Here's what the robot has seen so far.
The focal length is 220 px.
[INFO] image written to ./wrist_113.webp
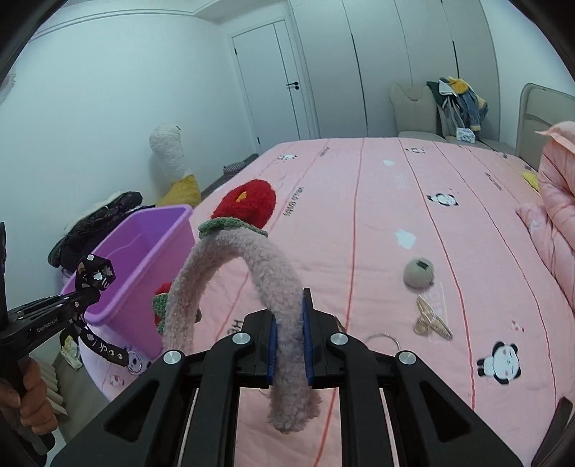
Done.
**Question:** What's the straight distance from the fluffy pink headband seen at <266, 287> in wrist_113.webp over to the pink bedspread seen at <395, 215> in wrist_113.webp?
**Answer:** about 619 millimeters

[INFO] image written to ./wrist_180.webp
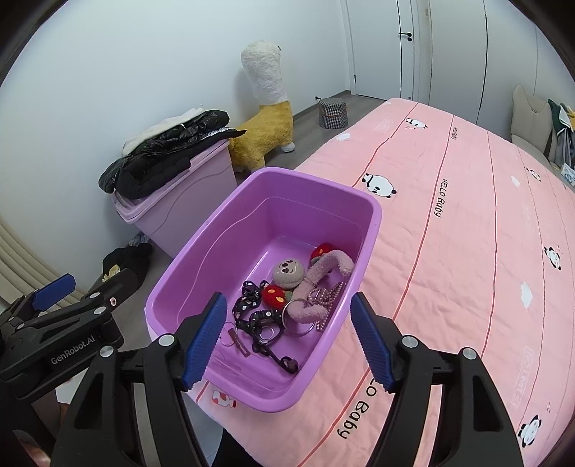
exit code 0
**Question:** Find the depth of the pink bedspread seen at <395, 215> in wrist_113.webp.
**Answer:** about 615 millimeters

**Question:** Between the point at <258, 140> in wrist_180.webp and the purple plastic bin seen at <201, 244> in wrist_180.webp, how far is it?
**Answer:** about 1211 millimeters

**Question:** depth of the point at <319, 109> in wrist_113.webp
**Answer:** about 1950 millimeters

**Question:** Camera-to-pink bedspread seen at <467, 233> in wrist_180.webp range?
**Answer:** about 472 millimeters

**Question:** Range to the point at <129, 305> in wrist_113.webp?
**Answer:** about 300 millimeters

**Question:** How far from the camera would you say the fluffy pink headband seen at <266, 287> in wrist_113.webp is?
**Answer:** about 109 millimeters

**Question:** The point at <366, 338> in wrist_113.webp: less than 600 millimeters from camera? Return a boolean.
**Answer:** true

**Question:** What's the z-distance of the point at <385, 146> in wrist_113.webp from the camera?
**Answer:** about 1145 millimeters

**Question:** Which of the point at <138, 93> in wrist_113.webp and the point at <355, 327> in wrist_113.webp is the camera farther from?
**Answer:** the point at <138, 93> in wrist_113.webp

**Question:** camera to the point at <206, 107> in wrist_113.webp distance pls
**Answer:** about 2124 millimeters

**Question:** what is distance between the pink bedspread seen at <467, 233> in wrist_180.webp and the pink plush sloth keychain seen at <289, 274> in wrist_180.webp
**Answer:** about 510 millimeters

